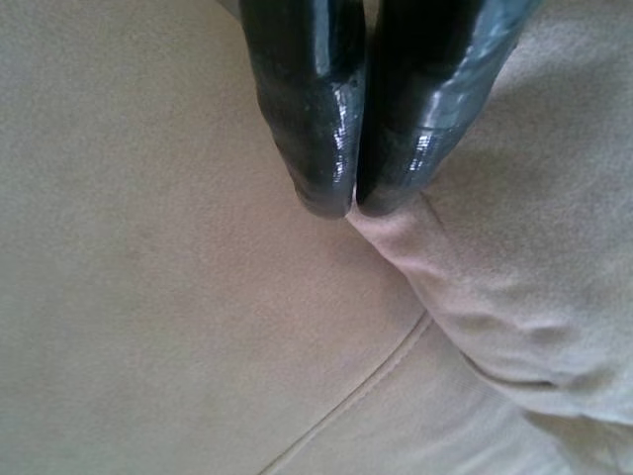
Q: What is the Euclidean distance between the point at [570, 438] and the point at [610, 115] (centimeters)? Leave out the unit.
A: 17.2
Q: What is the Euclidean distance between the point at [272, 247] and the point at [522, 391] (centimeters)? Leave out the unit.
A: 13.1
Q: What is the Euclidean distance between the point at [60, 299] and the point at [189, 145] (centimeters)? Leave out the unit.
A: 9.2
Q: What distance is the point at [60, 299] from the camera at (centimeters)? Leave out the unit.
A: 17.1
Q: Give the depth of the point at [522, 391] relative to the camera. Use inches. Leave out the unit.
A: 7.1
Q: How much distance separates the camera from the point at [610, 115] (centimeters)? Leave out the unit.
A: 9.5
